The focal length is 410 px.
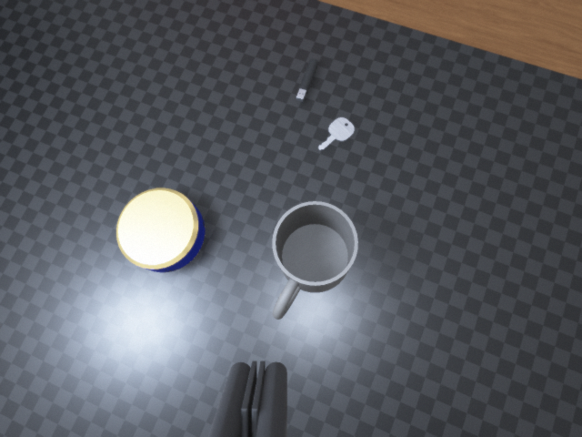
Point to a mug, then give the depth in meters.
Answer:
(312, 250), 0.427 meters

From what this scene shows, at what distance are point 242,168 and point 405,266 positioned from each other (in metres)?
0.206

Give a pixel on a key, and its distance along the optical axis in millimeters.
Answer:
(338, 132), 461 millimeters

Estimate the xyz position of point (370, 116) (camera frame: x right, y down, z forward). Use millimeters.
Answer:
(91, -116, 468)

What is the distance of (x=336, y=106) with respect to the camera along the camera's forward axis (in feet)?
1.553

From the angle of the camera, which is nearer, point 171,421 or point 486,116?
point 171,421

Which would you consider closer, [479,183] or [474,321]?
[474,321]

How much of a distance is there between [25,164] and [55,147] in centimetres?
3.9

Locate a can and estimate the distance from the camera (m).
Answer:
[160,230], 0.410 m

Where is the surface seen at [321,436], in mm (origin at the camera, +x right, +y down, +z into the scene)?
(29, 206, 386)

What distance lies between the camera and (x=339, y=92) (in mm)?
478

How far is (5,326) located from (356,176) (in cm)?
40.6

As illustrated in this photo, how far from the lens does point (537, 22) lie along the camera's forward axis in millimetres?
1406

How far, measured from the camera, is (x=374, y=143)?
0.459 metres

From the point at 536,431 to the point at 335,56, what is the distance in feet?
1.450

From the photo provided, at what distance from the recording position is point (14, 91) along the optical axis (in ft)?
1.652

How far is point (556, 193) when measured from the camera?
1.419 feet

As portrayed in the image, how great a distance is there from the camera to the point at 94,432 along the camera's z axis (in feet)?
1.305

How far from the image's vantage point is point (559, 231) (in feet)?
1.385
